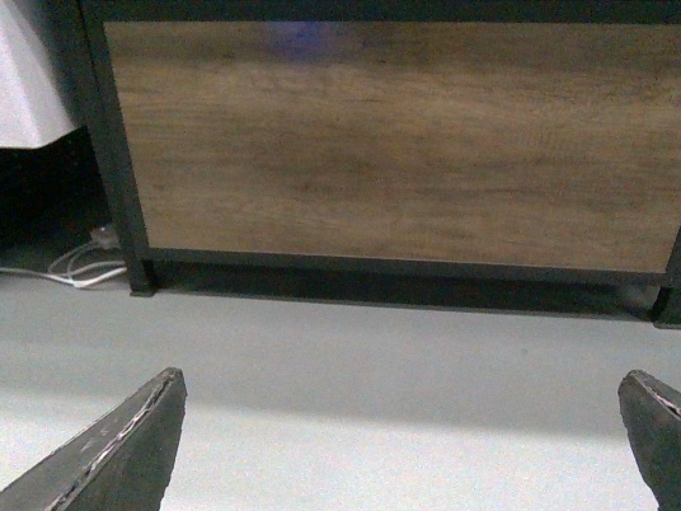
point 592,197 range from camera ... 0.805 metres
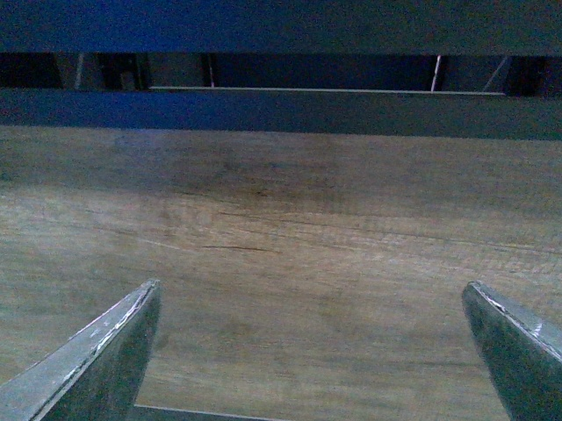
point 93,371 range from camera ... 0.069 metres
